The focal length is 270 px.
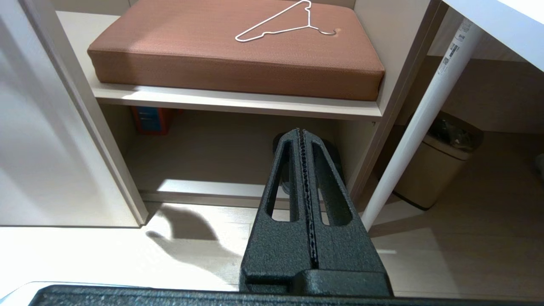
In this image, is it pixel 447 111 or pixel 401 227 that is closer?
pixel 401 227

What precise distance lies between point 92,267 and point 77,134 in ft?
1.370

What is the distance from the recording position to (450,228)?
0.929 meters

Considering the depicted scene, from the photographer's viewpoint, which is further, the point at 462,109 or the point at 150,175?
the point at 462,109

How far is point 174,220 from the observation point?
0.896 meters

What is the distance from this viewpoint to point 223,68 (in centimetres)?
63.6

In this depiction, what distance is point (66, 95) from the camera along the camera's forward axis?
529 millimetres

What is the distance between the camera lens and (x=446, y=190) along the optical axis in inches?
40.99

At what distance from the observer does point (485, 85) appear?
114.0 cm

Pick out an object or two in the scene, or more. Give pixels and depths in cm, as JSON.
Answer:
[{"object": "bin", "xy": [442, 165], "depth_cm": 83.3}]

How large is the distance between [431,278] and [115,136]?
109.7 cm

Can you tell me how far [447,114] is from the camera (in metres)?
0.847

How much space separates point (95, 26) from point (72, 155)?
0.482m

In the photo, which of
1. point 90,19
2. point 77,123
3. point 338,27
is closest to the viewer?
point 77,123

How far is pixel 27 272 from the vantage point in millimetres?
757

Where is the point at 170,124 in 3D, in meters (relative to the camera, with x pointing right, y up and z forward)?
(-0.416, 0.117, 1.113)

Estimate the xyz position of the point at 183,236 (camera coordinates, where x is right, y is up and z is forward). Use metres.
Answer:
(-0.282, -0.261, 0.865)

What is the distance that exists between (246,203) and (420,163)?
588 mm
